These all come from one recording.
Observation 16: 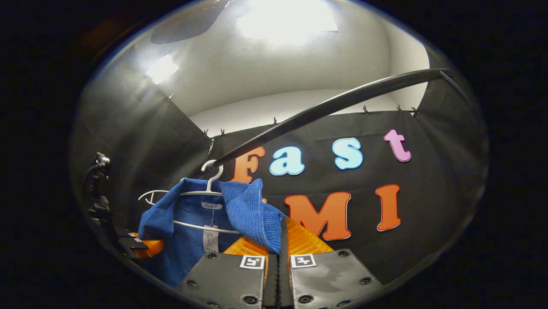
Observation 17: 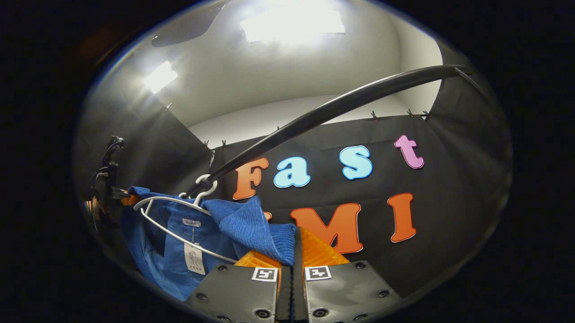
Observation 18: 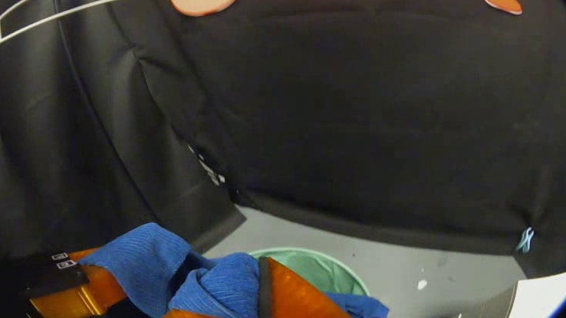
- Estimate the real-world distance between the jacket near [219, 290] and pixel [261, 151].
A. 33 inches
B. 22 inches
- A.
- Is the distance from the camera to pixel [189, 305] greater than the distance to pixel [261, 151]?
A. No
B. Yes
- A.
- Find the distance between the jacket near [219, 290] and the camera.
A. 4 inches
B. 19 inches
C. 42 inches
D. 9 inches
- A.
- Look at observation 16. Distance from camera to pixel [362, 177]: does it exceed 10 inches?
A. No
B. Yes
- B.
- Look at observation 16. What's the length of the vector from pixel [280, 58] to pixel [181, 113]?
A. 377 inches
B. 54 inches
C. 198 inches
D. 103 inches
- B.
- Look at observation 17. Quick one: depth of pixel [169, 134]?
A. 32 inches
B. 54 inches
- A.
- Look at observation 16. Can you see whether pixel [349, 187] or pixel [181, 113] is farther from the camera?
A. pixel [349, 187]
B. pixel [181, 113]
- B.
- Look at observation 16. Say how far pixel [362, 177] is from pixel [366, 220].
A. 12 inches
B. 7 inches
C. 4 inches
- A.
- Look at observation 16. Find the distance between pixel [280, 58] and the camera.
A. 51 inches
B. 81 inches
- A.
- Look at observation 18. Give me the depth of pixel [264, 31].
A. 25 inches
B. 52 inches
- A.
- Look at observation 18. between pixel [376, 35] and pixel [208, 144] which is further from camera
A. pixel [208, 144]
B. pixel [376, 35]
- A.
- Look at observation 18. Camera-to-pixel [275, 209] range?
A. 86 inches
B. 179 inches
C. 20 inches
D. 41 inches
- D.
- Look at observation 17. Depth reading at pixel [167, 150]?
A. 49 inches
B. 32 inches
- B.
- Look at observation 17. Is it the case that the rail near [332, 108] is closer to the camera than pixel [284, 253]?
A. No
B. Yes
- A.
